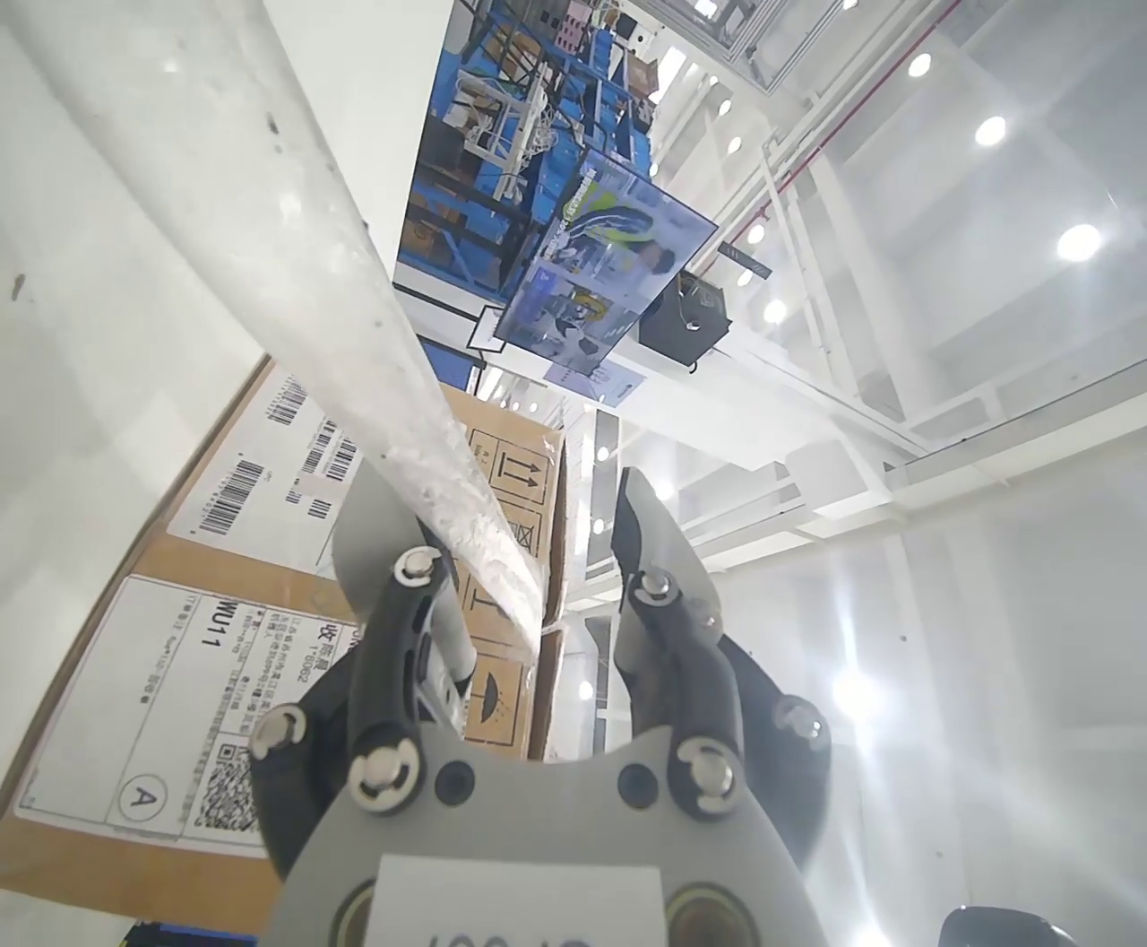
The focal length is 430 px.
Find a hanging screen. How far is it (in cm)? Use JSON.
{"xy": [608, 267], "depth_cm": 251.8}
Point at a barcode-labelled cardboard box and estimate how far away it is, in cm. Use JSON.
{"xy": [225, 627], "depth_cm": 15.5}
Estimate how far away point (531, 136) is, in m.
2.478
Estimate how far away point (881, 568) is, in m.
4.565
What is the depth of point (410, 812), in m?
0.057
